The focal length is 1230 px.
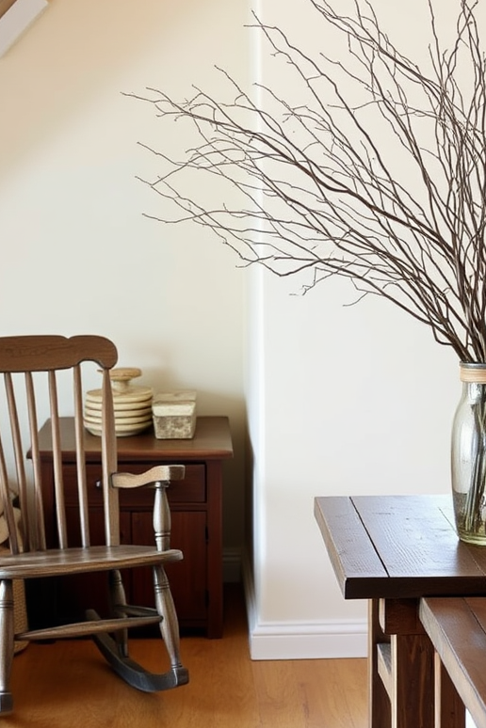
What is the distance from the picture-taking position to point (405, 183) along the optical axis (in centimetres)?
352

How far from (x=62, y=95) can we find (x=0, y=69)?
22 cm

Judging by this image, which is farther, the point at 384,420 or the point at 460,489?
the point at 384,420

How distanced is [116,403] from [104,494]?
1.31 feet

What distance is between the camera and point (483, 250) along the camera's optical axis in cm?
231

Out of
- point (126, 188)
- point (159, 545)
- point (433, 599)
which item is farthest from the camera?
point (126, 188)

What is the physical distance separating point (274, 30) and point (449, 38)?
1.67 ft

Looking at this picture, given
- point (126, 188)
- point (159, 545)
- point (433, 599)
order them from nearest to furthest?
point (433, 599), point (159, 545), point (126, 188)

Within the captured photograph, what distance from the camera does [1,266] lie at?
4168 mm

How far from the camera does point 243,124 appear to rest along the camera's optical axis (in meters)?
4.10

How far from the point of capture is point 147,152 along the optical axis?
13.5ft

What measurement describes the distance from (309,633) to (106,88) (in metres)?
1.89

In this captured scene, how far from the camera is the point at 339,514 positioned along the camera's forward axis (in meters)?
2.64

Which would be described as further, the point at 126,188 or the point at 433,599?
the point at 126,188

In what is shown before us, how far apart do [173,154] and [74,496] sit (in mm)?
1192

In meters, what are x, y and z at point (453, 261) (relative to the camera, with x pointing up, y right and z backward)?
(0.19, 0.39, -2.28)

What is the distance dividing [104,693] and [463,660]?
71.8 inches

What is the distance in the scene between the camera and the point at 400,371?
3596mm

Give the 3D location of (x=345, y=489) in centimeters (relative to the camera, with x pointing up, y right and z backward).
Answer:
(-37, 30, -364)

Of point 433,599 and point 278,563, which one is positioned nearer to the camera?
point 433,599

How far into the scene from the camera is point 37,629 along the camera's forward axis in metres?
3.43

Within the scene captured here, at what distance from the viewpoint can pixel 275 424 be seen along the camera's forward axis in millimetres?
3595

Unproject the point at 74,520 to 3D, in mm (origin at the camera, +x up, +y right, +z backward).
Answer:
(-473, -510, -3790)
